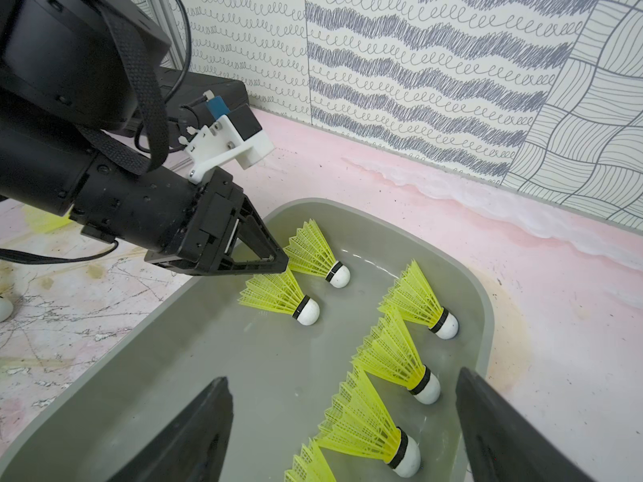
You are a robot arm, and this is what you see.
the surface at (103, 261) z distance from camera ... 368 mm.
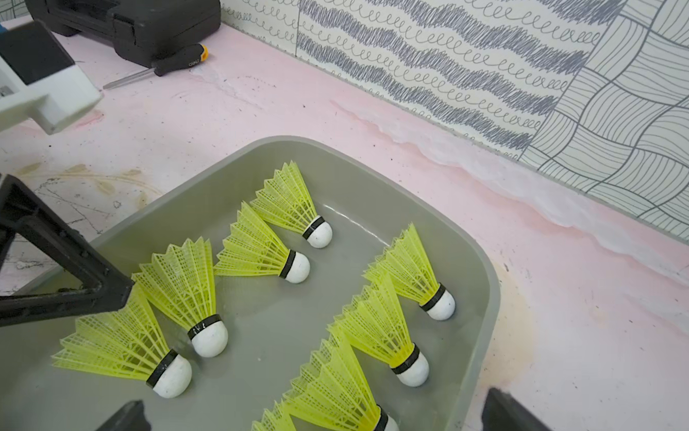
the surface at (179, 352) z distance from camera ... 255 mm.
